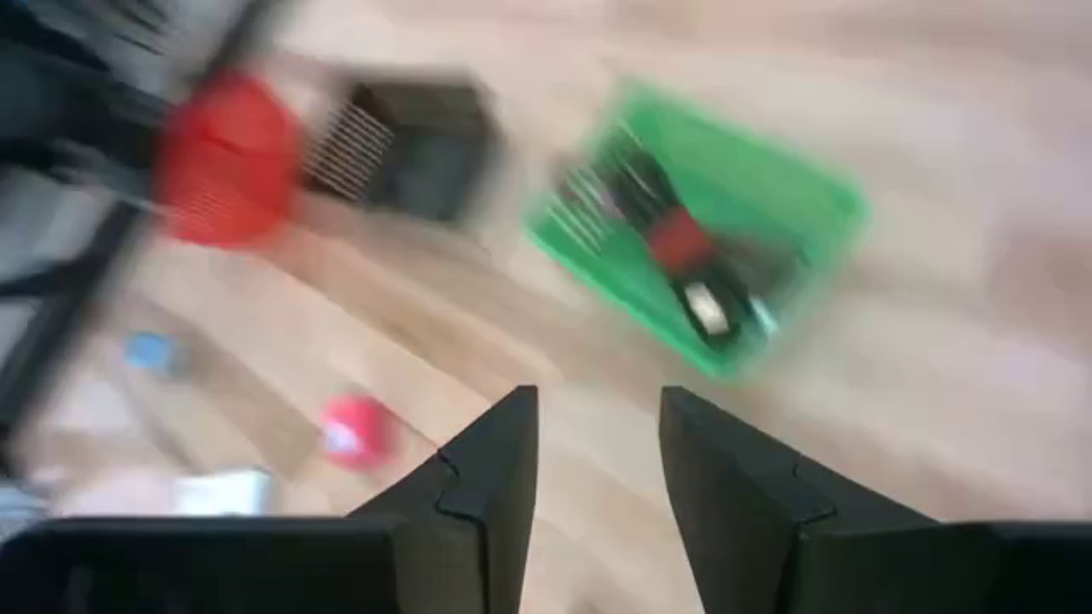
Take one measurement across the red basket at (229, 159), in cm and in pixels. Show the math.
Actual size ≈ 16.5 cm
Edges: (213, 244), (247, 75)
Size in the image = √((247 - 213)² + (244 - 75)²) = 172 px
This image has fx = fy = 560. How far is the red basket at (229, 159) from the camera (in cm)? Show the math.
Distance from the camera = focal length × actual size / size in the image = 560 × 16.5 / 172 = 53.7 cm
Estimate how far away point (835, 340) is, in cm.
29.3
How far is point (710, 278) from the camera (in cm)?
28.8
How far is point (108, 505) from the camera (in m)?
0.51
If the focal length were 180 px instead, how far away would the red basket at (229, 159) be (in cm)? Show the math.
Distance from the camera = focal length × actual size / size in the image = 180 × 16.5 / 172 = 17.3 cm
